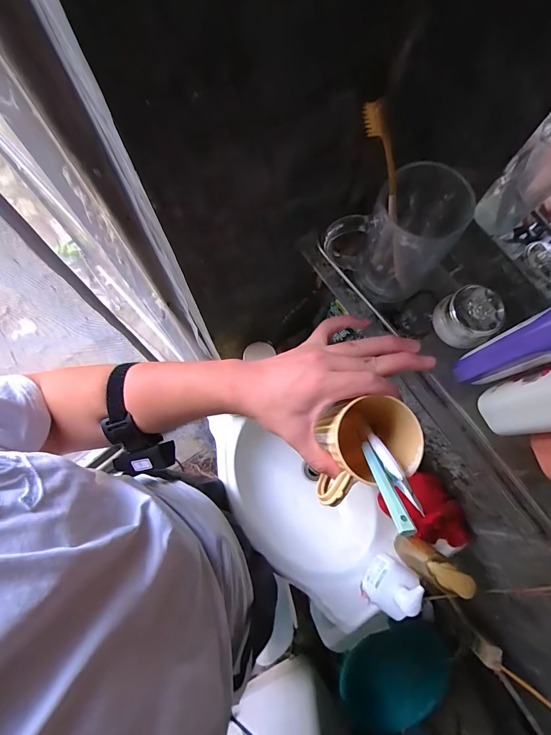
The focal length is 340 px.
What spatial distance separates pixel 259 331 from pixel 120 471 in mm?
337

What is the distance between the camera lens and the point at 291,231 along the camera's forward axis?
0.468m

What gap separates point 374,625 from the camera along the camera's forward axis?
1103 millimetres

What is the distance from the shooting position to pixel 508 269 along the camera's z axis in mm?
340

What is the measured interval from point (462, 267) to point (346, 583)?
65.7 centimetres

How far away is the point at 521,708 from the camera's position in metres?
1.103

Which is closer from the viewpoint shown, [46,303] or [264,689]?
[264,689]

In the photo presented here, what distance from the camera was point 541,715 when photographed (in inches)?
41.35

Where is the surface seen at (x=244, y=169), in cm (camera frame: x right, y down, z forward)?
(-3.2, -20.3, 35.3)

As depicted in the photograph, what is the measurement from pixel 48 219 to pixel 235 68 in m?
0.401

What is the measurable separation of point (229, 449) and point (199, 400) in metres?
0.465

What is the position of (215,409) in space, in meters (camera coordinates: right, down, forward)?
(-0.063, 0.045, 0.364)

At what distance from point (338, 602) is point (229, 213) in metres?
0.754

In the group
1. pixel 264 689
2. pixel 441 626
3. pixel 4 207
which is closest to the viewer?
pixel 4 207

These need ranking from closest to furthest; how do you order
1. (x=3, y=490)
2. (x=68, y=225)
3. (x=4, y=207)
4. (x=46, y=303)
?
(x=3, y=490) < (x=4, y=207) < (x=68, y=225) < (x=46, y=303)

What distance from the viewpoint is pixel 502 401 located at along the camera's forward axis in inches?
12.40

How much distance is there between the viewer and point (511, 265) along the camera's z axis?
13.28 inches

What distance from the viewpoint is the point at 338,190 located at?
44.4 centimetres

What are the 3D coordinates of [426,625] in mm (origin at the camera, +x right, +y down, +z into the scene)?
(573, 975, 1301)

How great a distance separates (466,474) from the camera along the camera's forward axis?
630mm

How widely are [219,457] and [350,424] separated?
1.508 feet

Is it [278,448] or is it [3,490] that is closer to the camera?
[3,490]

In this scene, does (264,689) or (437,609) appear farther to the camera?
(437,609)
